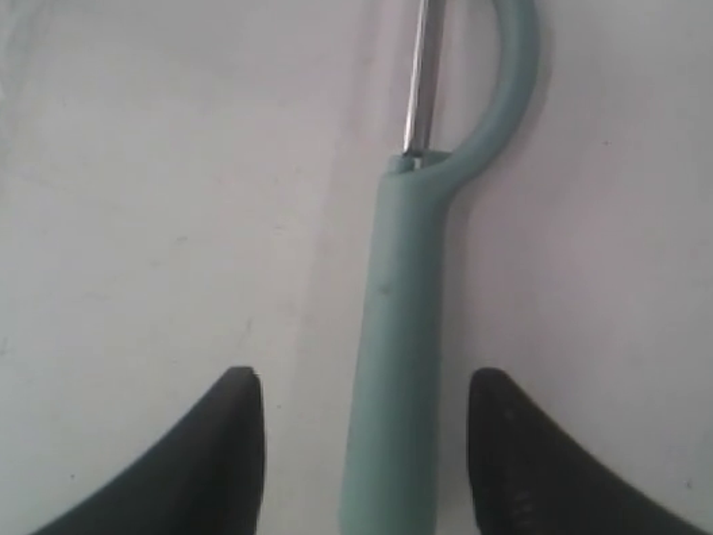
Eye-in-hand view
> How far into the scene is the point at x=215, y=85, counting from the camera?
approx. 6.5 inches
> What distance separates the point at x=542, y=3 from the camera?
approx. 6.5 inches
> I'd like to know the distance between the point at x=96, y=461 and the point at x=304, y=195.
approx. 3.5 inches
